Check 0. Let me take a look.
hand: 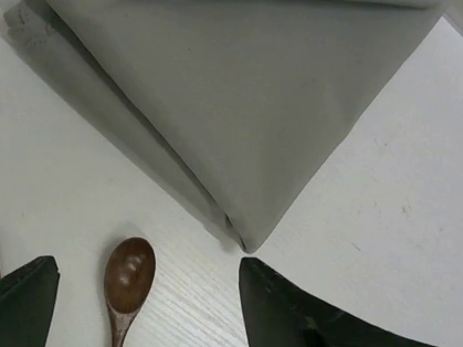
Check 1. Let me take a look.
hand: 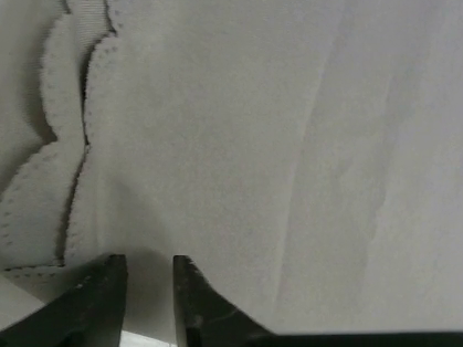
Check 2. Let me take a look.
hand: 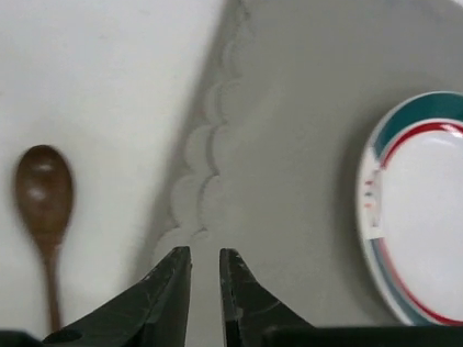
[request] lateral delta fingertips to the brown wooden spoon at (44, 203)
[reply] Best guess: 9 cm left.
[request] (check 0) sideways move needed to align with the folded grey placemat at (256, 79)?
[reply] Approximately 7 cm right.
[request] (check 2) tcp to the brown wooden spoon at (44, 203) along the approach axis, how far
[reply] Estimated 7 cm.
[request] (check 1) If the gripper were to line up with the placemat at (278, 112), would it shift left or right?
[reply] The answer is right.
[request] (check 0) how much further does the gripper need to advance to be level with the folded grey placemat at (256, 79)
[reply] Looks like 21 cm.
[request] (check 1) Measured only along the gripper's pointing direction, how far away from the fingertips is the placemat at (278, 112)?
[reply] Roughly 7 cm.
